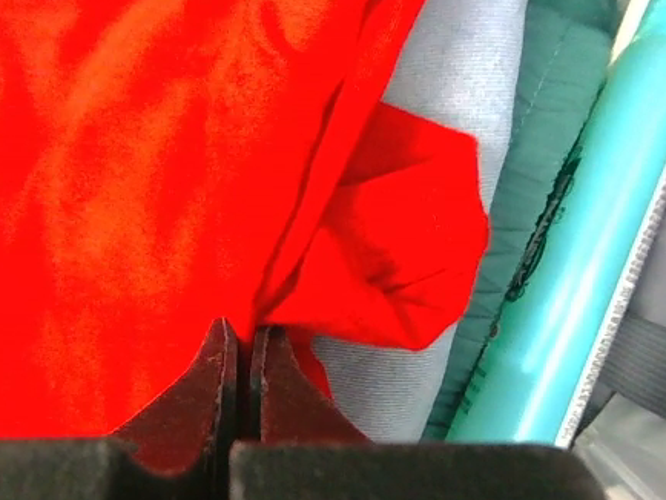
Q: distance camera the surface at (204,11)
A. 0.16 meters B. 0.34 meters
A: A.
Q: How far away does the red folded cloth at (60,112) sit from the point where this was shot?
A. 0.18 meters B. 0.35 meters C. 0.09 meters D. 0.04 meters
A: A.
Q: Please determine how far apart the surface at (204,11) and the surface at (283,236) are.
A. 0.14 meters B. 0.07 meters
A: B.
